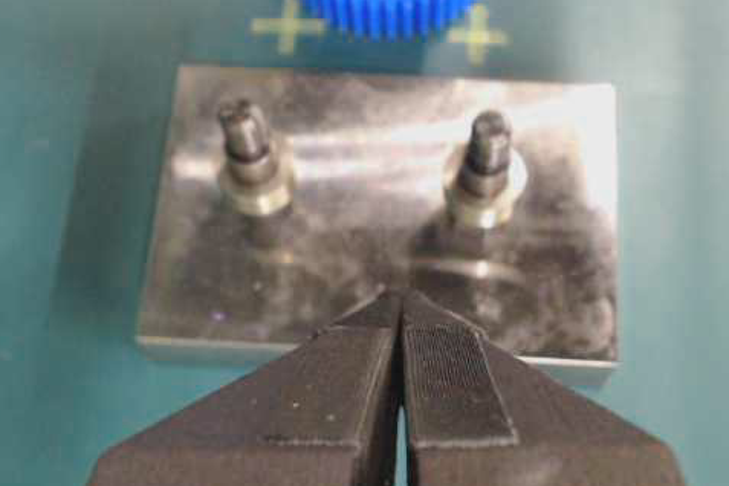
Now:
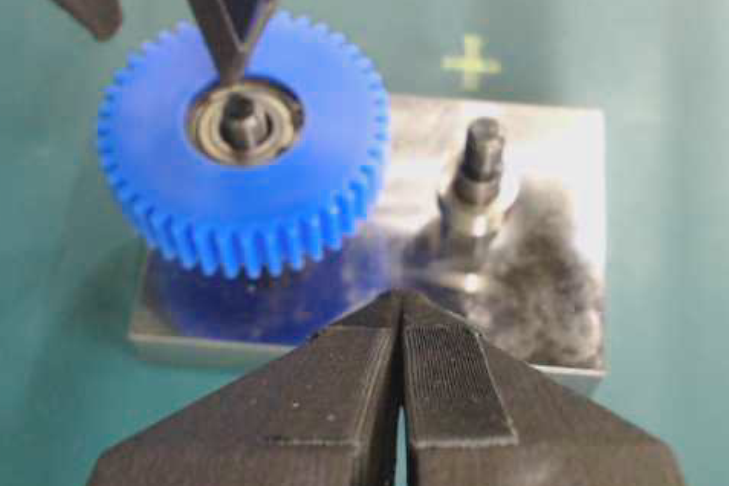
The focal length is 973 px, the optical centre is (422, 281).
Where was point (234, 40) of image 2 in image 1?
moved
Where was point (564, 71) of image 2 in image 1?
[574, 42]
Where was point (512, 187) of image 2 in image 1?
[521, 173]
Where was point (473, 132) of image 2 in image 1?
[477, 128]
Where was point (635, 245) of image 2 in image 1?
[648, 225]
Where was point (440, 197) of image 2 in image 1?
[446, 189]
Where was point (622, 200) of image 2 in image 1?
[635, 179]
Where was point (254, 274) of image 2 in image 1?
moved
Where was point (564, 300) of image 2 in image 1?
[576, 289]
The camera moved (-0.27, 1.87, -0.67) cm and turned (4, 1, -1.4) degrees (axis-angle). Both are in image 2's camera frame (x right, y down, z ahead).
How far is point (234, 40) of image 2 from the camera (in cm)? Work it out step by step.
Match in image 1: it moved, so can't triangulate
Depth ≈ 24.1 cm
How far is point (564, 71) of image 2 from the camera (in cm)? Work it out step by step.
Match in image 1: (574, 42)
Lens distortion: small
With the camera's turn undone = (574, 42) rotated by (-4, -1, 1.4) degrees = (559, 117)
Parallax in y = 117 - 71 = 46 px
Pixels from centre = 117 - 281 = -164 px
Depth = (focal length × move down - pixels from centre × move ahead) / parallax = (973 × 1.87 - (-164) × (-0.67)) / 46 = (1819.51 - 109.88) / 46 = 1709.63 / 46 = 37.2 cm
